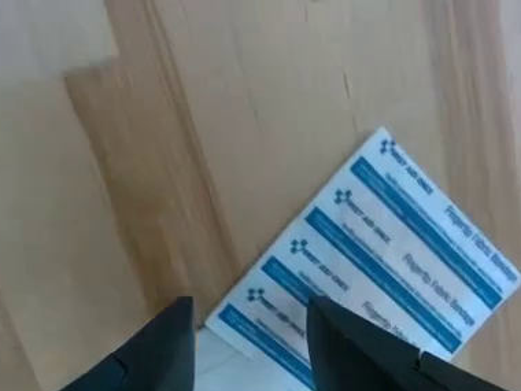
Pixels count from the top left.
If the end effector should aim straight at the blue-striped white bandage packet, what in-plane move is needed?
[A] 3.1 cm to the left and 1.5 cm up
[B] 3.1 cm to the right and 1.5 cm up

[B] 3.1 cm to the right and 1.5 cm up

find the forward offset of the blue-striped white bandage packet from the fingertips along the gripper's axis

0.9 cm

